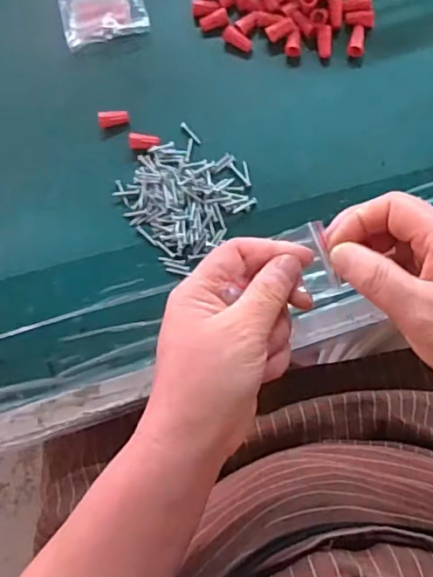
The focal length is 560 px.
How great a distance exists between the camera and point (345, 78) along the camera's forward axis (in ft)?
1.42

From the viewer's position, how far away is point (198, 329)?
289mm

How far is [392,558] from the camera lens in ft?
0.94

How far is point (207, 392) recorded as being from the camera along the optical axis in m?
0.28

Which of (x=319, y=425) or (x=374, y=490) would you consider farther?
(x=319, y=425)

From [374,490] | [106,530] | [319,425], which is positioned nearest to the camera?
[106,530]

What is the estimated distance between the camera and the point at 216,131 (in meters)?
0.44

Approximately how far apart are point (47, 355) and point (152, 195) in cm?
14.3

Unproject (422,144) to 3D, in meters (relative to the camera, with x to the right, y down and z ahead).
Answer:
(0.159, -0.111, 0.416)

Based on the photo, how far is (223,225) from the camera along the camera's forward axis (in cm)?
42.5

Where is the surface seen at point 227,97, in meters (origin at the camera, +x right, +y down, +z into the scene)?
(0.009, -0.152, 0.443)

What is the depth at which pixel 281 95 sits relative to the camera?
43.9cm

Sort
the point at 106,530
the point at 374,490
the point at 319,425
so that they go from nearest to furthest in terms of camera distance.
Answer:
the point at 106,530, the point at 374,490, the point at 319,425

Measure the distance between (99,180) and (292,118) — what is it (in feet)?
0.52

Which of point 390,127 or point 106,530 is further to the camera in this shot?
point 390,127

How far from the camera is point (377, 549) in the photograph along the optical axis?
0.29m

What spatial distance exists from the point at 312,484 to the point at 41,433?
21.2 cm

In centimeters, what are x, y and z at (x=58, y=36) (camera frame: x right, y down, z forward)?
(-12.5, -20.1, 45.5)

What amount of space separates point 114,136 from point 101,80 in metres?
0.05

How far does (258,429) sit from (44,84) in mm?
317

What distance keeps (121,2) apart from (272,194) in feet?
0.65

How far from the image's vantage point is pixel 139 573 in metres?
0.28
